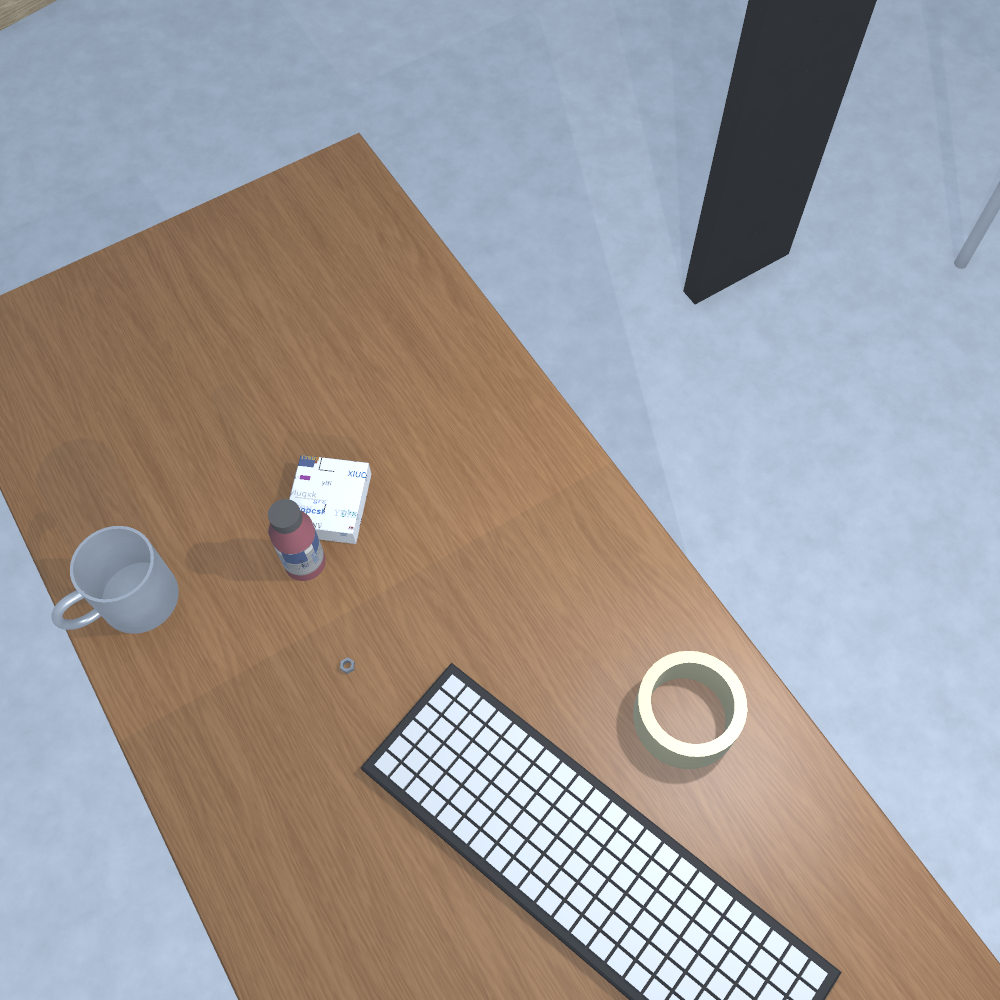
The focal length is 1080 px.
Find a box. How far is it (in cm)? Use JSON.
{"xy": [332, 495], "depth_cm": 110.7}
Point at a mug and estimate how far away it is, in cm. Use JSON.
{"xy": [116, 575], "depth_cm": 109.4}
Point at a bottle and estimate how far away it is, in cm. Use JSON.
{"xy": [295, 540], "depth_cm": 101.8}
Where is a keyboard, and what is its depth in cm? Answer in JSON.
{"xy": [585, 857], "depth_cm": 95.3}
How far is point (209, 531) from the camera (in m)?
1.120
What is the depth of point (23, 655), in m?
2.036
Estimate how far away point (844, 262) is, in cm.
243.5
